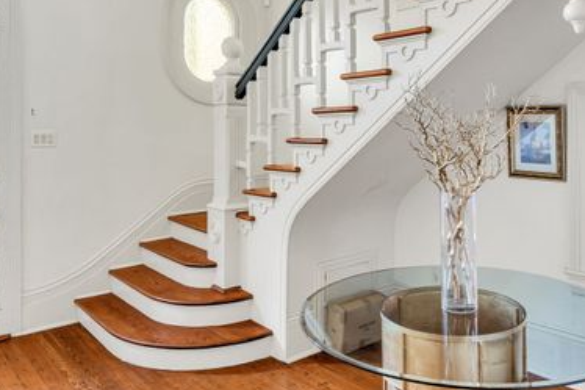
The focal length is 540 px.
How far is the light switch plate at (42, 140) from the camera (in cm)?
365.4
